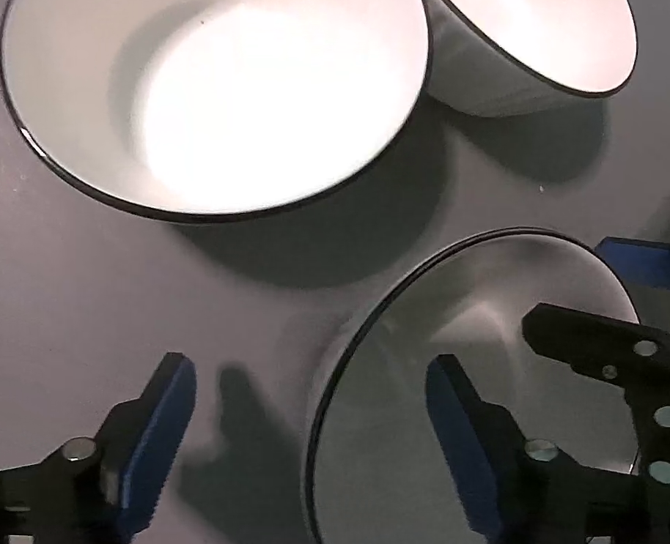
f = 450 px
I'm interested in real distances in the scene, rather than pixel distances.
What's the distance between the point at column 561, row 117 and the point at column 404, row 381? 155 mm
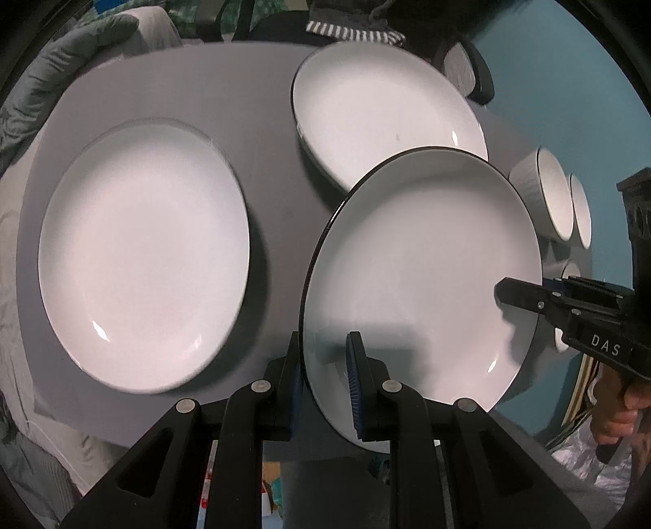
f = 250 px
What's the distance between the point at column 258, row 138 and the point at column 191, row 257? 102 mm
